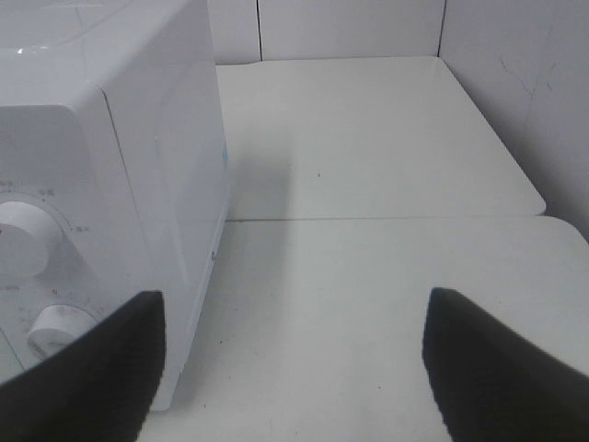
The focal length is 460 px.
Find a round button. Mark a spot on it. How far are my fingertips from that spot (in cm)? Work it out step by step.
Where the fingertips would meet: pixel (295, 322), depth ≈ 12.0 cm
Round button: pixel (31, 234), depth ≈ 23.0 cm
Forward = object depth - fingertip depth = 23.0 - 12.0 = 11.0 cm
Right of the fingertips ≈ -13.0 cm
Down from the fingertips ≈ -1.6 cm
Straight-line distance = sqrt(forward^2 + right^2 + down^2) = sqrt(11.0^2 + (-13.0)^2 + (-1.6)^2) = 17.1 cm
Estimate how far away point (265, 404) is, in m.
0.358
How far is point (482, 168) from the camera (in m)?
0.640
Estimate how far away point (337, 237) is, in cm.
52.6
